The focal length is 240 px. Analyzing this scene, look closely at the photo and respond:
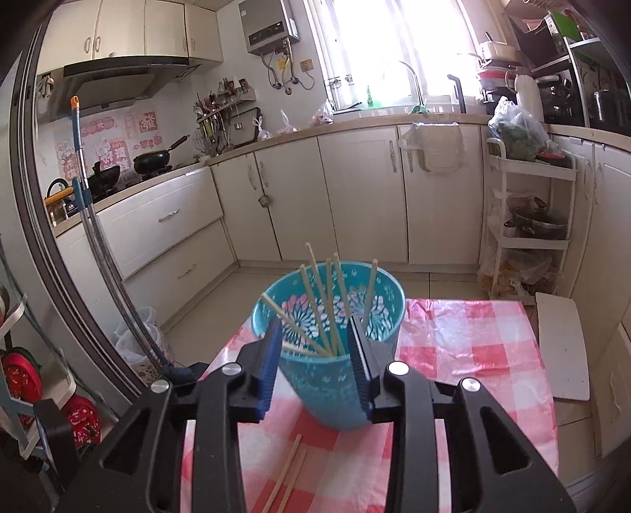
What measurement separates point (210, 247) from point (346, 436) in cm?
139.5

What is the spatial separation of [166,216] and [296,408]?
1.16 meters

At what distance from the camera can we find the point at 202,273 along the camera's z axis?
136.0 centimetres

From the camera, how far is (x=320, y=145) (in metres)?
1.04

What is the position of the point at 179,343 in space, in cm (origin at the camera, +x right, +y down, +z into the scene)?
(-69.7, 40.6, 105.8)

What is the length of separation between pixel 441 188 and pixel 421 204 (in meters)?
0.12

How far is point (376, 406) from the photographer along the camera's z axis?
0.206 ft

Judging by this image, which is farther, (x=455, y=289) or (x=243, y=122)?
(x=243, y=122)

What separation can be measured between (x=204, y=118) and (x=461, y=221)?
1.92 metres

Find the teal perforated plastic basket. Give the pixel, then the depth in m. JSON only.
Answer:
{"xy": [338, 399], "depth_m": 0.182}

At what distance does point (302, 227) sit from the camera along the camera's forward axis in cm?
130.7

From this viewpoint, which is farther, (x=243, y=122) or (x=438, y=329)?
(x=243, y=122)

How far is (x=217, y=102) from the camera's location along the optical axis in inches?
58.60

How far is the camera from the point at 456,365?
269 millimetres

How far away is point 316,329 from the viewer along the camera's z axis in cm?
25.5

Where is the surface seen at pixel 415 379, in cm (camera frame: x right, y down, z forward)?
(3.3, 3.8, 6.9)

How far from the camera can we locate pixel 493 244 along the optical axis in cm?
78.6
